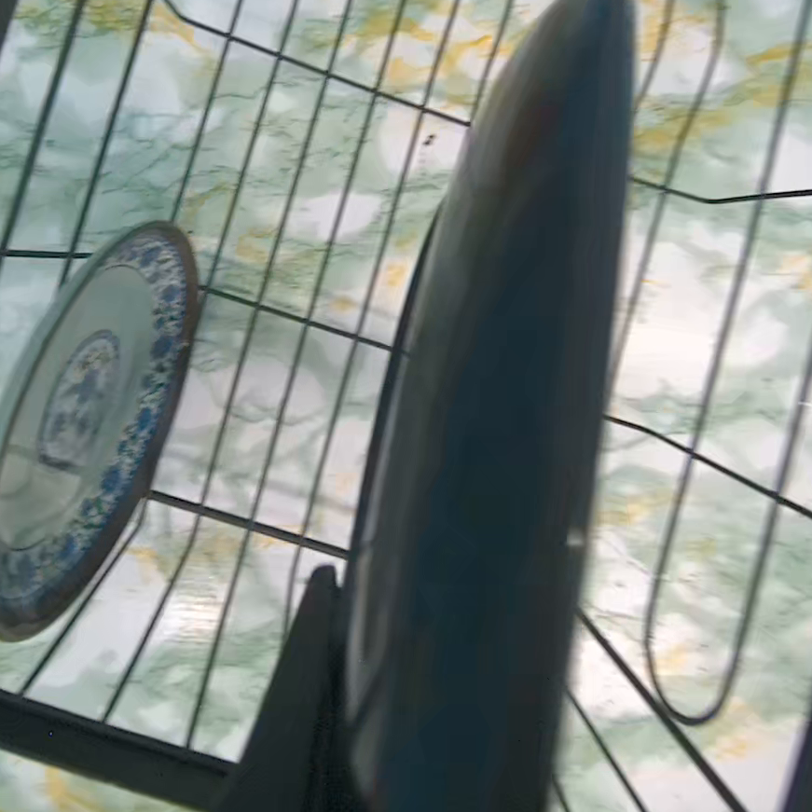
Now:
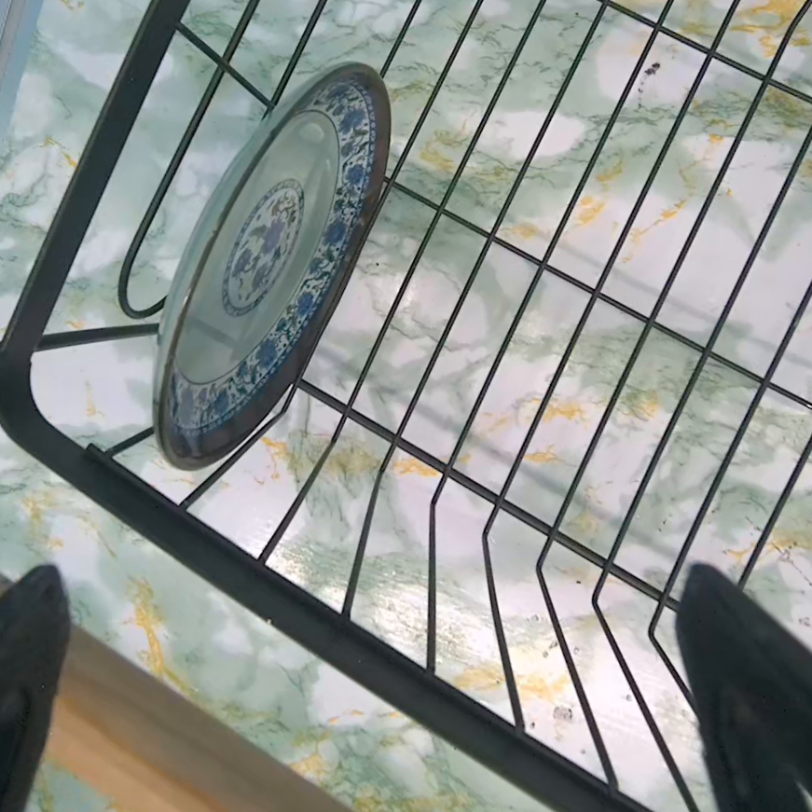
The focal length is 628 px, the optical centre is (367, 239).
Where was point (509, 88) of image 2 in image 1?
[305, 176]
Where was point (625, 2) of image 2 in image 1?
[393, 85]
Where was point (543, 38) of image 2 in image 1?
[330, 126]
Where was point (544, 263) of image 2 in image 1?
[357, 335]
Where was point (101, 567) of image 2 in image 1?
out of view
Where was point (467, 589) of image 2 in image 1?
hidden
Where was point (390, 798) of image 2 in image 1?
out of view
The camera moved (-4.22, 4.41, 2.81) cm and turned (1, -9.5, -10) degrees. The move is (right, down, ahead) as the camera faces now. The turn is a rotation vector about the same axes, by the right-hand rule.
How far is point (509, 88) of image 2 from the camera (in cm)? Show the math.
In image 1: (305, 176)
Lens distortion: small, but non-square pixels can throw off triangulation
Depth: about 31.1 cm
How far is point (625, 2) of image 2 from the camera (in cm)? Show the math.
In image 1: (393, 85)
Lens distortion: small, but non-square pixels can throw off triangulation
Depth: about 30.7 cm
